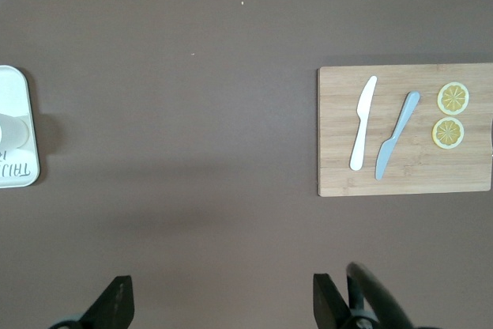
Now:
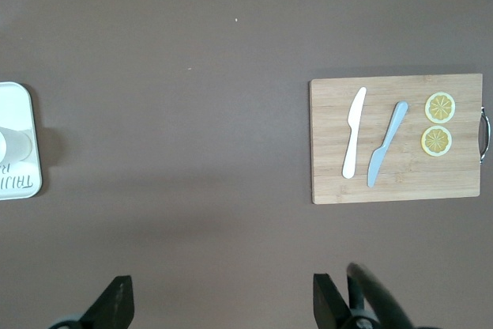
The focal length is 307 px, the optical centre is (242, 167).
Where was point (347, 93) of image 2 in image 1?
[356, 82]
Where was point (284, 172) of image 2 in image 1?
[289, 163]
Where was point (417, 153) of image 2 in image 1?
[427, 146]
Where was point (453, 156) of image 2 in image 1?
[464, 149]
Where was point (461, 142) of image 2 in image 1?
[474, 135]
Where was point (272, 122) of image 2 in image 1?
[279, 111]
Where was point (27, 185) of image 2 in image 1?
[24, 173]
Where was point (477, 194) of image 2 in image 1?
[488, 188]
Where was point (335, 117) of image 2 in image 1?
[344, 107]
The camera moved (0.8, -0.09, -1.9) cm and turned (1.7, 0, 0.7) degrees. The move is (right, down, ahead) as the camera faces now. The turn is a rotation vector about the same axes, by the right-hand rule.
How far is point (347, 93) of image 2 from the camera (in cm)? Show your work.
Same point in image 1: (356, 82)
Lens distortion: small
With the camera's turn undone = (356, 82) rotated by (-1.7, 0, -0.7) degrees = (354, 90)
Parallax in x = 354 - 347 = 7 px, too small to triangulate
Depth: about 57.5 cm
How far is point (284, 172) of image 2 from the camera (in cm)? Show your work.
Same point in image 1: (289, 163)
Lens distortion: small
With the camera's turn undone = (289, 163) rotated by (-1.7, 0, -0.7) degrees = (289, 172)
Parallax in x = 289 - 284 = 5 px, too small to triangulate
Depth: about 59.8 cm
